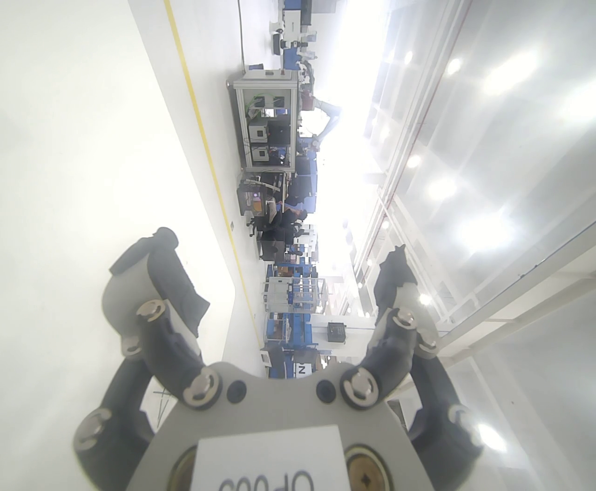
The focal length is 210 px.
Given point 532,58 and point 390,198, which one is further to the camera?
point 390,198

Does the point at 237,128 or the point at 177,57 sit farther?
the point at 237,128

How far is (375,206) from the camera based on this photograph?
21.109ft

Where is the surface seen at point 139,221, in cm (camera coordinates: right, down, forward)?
(-25.4, -3.9, 36.0)

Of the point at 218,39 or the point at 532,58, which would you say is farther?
the point at 532,58

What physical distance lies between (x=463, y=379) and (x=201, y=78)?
6.421 metres

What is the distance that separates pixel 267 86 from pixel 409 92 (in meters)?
4.657

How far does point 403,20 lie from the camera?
16.715 ft

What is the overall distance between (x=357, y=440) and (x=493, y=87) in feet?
17.452

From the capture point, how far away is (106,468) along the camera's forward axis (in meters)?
0.062

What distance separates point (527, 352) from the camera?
3.347 metres

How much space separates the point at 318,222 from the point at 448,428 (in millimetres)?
6493

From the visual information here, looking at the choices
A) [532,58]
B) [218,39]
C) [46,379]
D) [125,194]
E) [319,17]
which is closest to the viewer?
[46,379]

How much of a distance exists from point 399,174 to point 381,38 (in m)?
3.603

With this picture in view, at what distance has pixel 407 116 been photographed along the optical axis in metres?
5.170

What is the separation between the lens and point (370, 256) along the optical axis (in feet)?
22.542

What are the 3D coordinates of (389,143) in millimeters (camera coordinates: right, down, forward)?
(2927, -2852, 5888)

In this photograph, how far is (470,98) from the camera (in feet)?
12.377

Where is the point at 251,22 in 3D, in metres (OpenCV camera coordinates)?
(-0.592, -3.697, 3.466)

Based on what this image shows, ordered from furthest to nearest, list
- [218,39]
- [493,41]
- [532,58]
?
[493,41], [532,58], [218,39]

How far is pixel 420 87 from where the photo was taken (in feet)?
15.734

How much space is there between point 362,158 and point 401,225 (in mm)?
2324

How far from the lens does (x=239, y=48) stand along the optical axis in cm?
296.9
